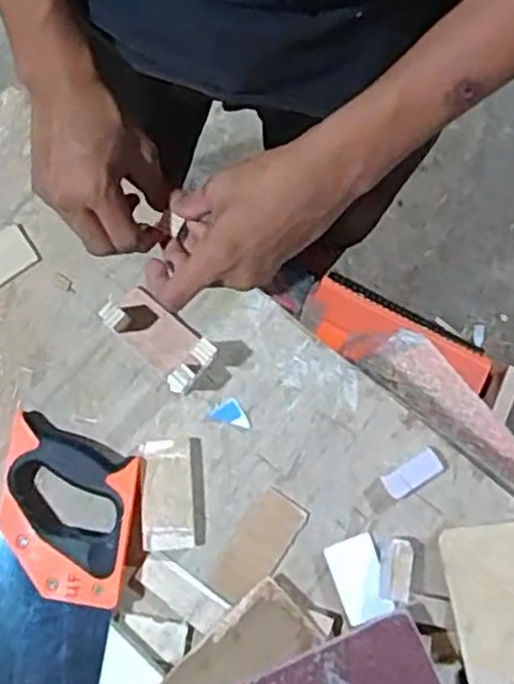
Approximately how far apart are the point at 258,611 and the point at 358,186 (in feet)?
1.194

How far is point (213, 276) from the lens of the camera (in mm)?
467

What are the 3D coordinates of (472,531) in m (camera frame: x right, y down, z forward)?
(0.180, 0.158, 0.667)

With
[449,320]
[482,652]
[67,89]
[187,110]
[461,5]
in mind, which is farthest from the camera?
[449,320]

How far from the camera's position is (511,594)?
64.4 cm

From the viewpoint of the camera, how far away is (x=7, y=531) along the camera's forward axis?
61.7 centimetres

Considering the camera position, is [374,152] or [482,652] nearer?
[374,152]

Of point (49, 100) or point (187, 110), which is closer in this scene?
point (49, 100)

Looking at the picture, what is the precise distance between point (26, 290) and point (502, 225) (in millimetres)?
1084

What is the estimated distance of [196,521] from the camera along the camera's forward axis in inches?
25.45

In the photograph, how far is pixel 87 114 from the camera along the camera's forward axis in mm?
479

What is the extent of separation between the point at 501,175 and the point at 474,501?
971 millimetres

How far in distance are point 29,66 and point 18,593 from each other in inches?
16.61

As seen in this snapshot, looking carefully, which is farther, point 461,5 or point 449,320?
point 449,320

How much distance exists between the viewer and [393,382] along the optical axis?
784 mm

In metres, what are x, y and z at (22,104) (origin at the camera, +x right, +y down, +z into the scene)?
(-0.227, -0.231, 0.687)

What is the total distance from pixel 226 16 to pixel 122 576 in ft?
1.458

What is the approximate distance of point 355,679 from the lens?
0.604 metres

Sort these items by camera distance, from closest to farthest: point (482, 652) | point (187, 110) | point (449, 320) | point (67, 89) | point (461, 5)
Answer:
1. point (461, 5)
2. point (67, 89)
3. point (482, 652)
4. point (187, 110)
5. point (449, 320)

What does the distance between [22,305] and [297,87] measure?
0.332 metres

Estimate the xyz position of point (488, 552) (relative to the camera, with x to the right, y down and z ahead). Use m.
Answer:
(0.190, 0.172, 0.656)

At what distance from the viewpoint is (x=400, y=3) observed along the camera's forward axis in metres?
0.422

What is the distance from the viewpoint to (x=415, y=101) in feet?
1.433
